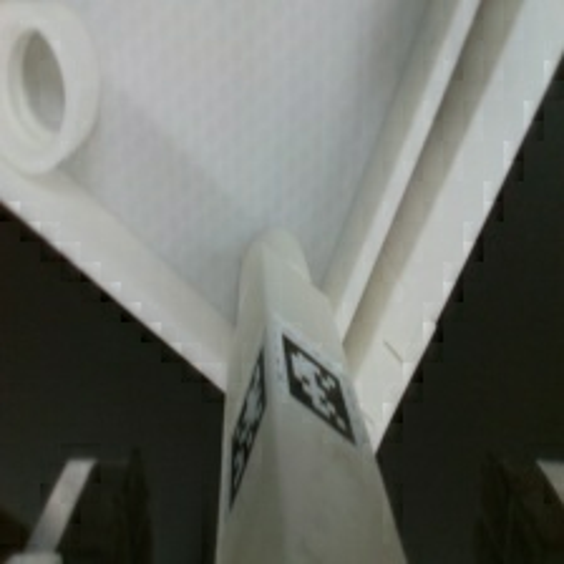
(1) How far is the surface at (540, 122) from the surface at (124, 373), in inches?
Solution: Approximately 8.2 in
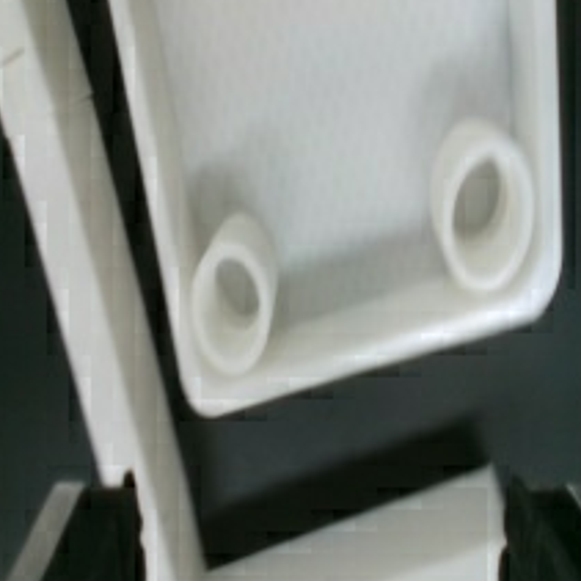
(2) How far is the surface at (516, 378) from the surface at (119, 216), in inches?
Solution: Approximately 7.5 in
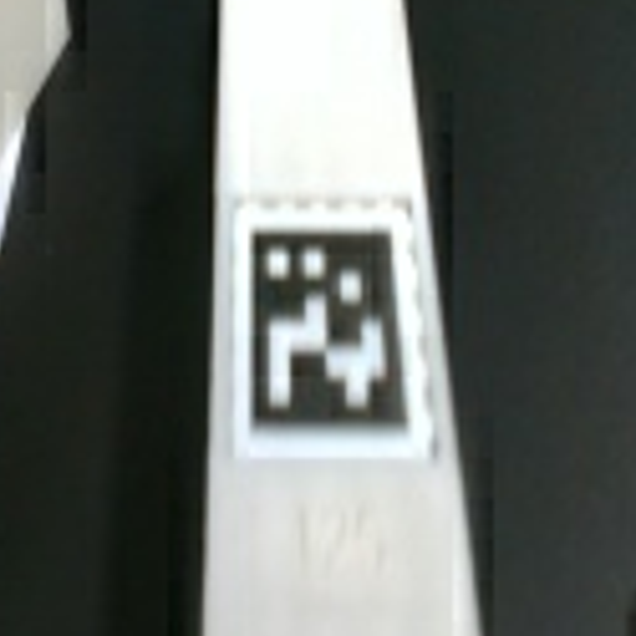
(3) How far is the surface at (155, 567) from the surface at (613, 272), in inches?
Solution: Approximately 3.5 in
